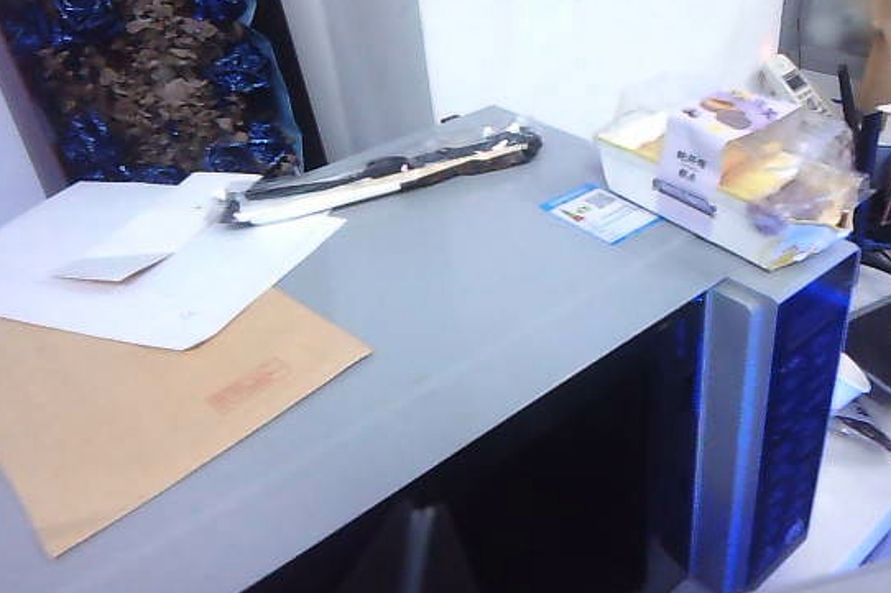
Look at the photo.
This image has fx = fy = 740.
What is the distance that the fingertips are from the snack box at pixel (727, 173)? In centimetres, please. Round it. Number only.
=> 33
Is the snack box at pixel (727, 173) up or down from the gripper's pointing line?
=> down
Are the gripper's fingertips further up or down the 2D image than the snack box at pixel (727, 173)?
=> down
